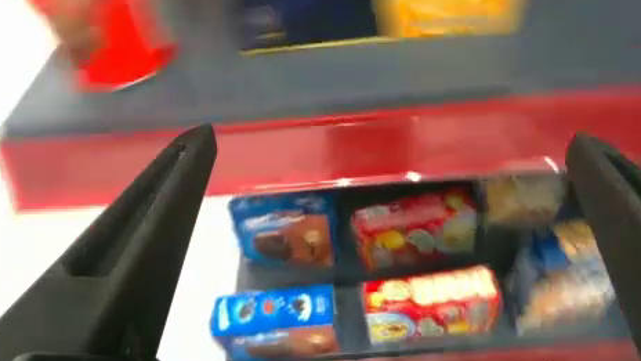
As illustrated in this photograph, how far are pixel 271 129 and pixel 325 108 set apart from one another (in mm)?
28

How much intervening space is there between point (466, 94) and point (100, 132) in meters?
0.183

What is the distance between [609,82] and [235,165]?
0.629 ft

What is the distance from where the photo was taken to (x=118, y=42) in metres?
0.234

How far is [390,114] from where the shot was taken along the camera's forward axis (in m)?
0.218

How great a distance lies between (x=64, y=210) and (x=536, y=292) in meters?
0.407

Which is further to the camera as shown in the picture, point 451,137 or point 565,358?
point 565,358

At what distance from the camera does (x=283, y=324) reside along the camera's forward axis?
46.2cm

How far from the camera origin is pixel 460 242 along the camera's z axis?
54.4 centimetres

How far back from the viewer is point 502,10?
234 millimetres

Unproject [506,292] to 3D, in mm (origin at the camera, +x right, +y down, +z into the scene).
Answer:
(216, 130, 509)

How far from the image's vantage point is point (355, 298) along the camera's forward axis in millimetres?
545

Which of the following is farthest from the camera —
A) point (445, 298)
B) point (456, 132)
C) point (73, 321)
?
point (445, 298)

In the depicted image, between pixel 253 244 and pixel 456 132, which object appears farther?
pixel 253 244

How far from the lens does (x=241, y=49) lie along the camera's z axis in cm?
26.0

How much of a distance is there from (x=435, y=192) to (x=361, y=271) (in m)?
0.137

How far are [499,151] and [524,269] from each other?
26.9 cm

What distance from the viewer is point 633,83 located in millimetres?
207

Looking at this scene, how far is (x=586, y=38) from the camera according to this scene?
0.232 meters

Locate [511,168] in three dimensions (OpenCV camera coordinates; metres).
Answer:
(0.100, -0.007, 0.228)

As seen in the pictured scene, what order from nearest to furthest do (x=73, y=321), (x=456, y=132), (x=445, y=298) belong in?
(x=73, y=321) → (x=456, y=132) → (x=445, y=298)

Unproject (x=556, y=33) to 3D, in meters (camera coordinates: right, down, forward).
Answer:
(0.130, -0.081, 0.237)
